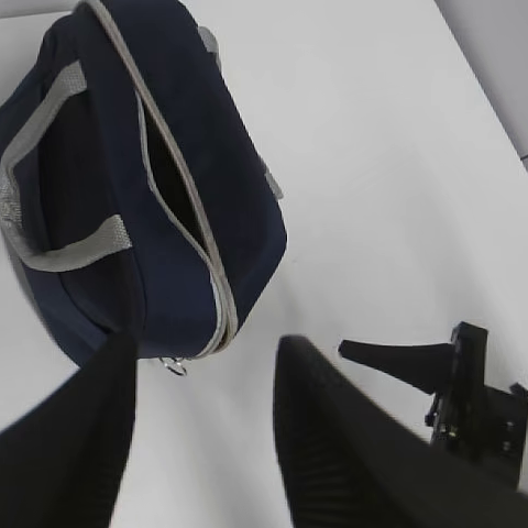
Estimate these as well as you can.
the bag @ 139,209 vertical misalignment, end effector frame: Down: 2.2 centimeters.
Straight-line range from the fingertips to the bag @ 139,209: 20.8 centimeters.
